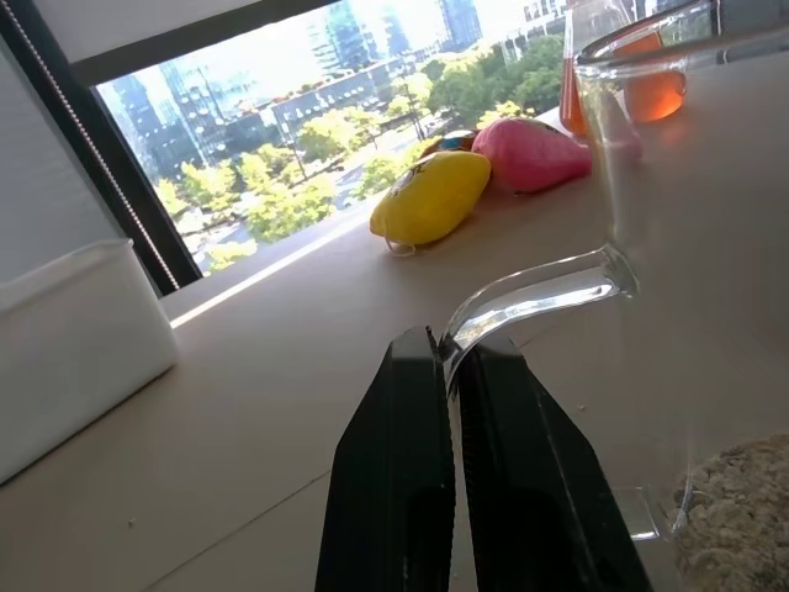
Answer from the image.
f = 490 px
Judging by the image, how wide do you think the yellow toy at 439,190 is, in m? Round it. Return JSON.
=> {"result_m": 0.06}
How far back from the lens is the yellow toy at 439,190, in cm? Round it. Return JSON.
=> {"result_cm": 37}
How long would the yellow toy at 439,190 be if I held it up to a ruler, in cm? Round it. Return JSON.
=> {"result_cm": 10}
